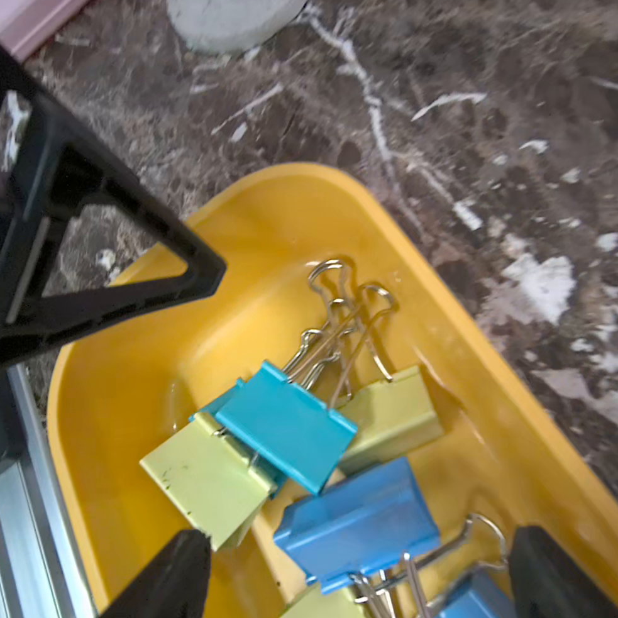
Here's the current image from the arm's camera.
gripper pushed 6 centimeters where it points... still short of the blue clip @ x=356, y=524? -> No.
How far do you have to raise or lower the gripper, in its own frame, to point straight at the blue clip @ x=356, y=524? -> Down by 4.3 centimeters.
